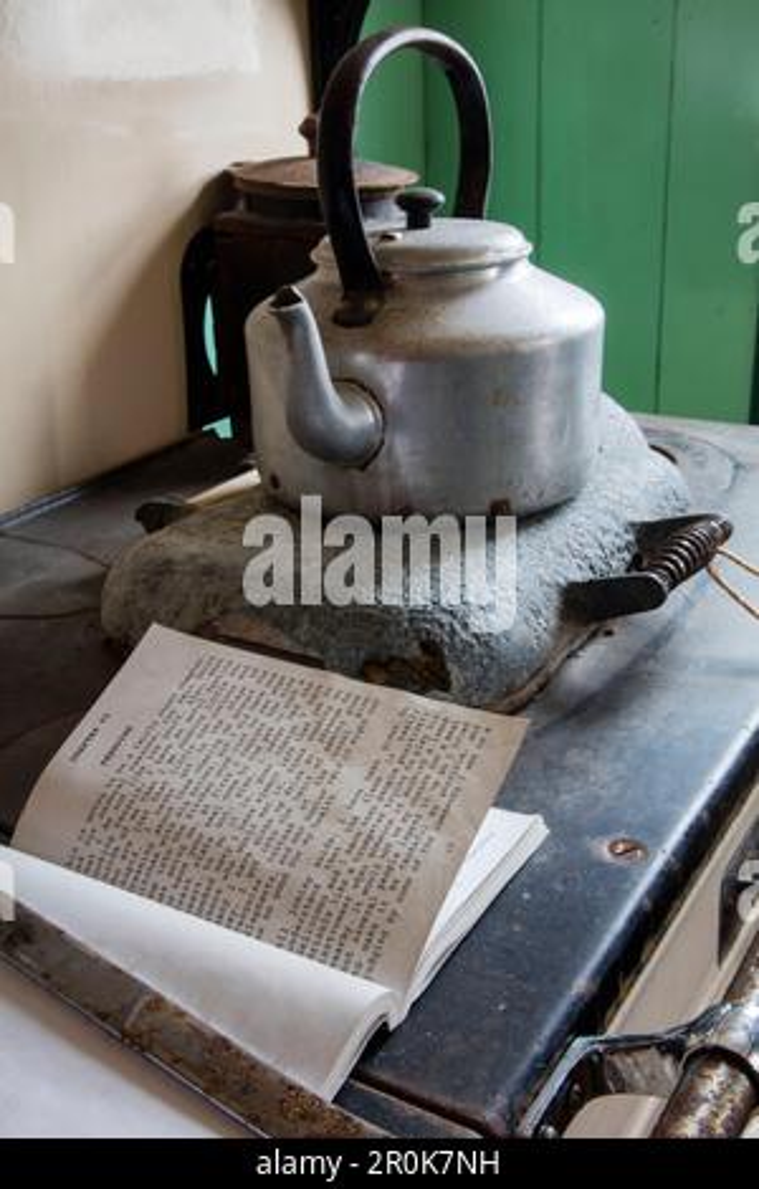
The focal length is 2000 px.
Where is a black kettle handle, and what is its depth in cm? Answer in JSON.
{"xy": [342, 155], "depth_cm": 106.2}
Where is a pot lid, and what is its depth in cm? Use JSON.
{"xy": [441, 246], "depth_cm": 108.6}
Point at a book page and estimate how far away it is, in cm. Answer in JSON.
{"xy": [277, 800], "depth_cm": 93.9}
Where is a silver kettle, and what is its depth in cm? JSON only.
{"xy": [423, 340], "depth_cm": 105.8}
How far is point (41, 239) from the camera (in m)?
1.304
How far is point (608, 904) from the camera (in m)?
0.898
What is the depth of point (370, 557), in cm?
107.4
